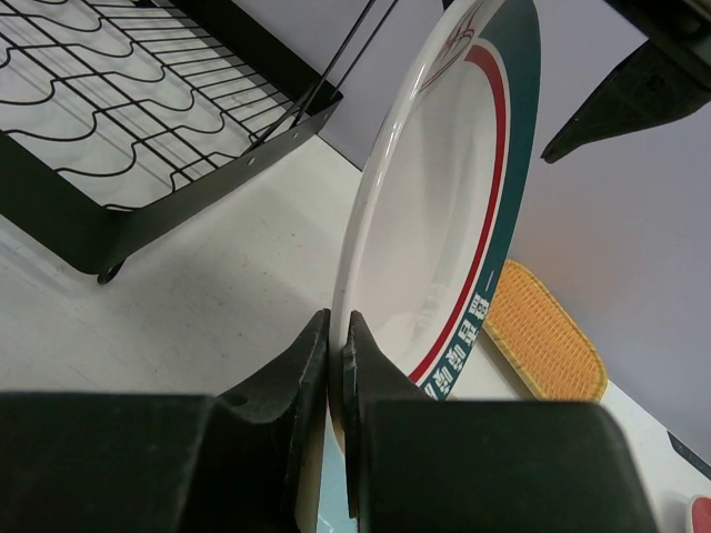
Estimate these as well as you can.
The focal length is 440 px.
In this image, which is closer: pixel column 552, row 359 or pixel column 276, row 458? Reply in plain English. That's pixel column 276, row 458.
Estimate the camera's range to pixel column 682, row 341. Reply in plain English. 572 mm, roughly.
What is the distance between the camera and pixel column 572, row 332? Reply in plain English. About 570 mm from the camera.
